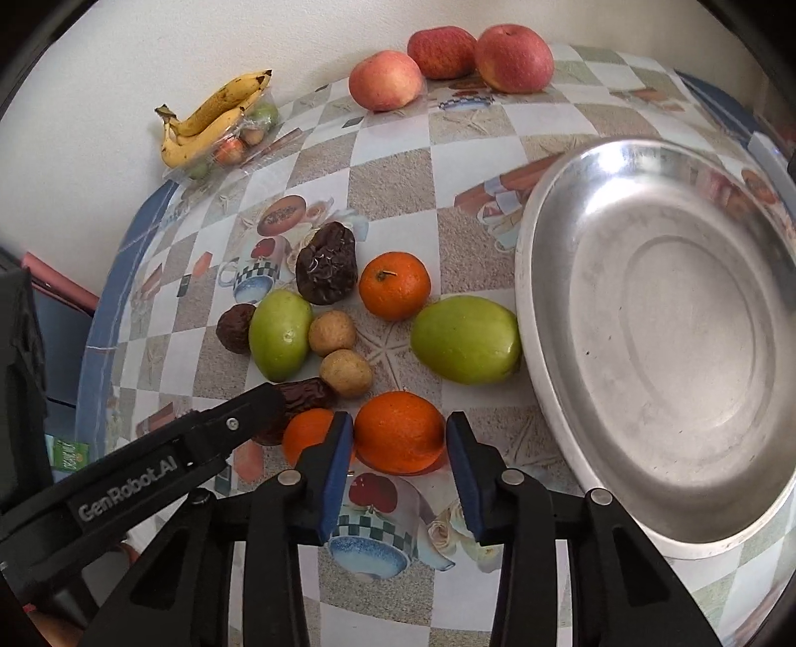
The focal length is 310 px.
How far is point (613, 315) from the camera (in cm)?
13.1
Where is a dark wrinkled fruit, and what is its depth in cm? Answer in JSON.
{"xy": [327, 261], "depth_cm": 16.2}
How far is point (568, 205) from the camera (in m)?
0.131
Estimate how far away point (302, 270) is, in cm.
16.5
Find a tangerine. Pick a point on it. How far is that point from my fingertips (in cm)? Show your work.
Where the fingertips would meet: at (399, 426), depth ≈ 12.9 cm
Tangerine: at (393, 284), depth ≈ 14.8 cm
Forward = object depth - fingertip depth = 14.8 - 12.9 = 1.9 cm
Right of the fingertips ≈ -0.3 cm
Down from the fingertips ≈ -6.5 cm
Distance = √(forward² + right² + down²) = √(1.9² + (-0.3)² + (-6.5)²) = 6.8 cm
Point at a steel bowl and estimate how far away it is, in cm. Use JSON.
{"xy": [656, 277], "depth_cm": 12.6}
